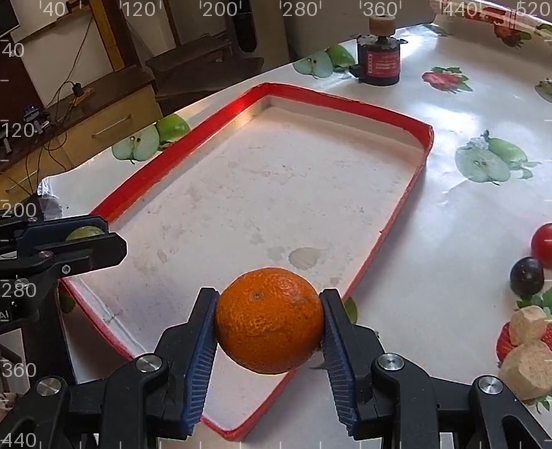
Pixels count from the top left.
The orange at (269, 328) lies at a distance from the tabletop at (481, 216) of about 9.0 inches.
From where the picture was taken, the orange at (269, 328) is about 3.9 inches away.
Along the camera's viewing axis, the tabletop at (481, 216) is 9.7 inches out.
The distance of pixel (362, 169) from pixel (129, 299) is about 8.8 inches.
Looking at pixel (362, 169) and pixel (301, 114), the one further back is pixel (301, 114).
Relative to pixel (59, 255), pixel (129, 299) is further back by 3.3 inches.
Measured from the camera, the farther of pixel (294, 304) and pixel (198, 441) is pixel (198, 441).
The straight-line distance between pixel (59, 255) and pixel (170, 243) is 4.7 inches.
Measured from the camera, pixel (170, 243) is 10.5 inches away.
